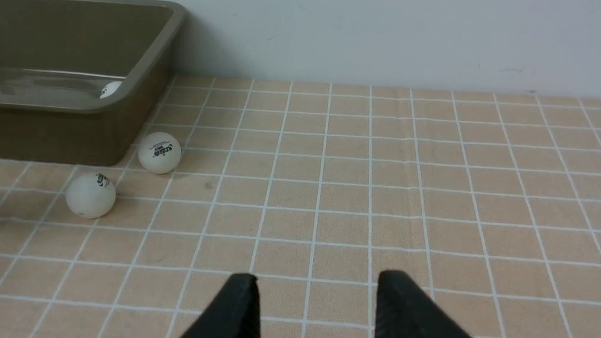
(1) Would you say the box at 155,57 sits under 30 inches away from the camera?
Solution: Yes.
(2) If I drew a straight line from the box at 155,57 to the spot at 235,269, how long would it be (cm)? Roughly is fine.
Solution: ~23 centimeters.
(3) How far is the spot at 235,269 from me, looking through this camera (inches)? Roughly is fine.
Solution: ~17 inches.
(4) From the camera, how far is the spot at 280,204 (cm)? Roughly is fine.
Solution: ~50 centimeters.
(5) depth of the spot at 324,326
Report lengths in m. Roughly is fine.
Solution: ~0.40 meters.
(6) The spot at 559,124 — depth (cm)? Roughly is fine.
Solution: ~60 centimeters.
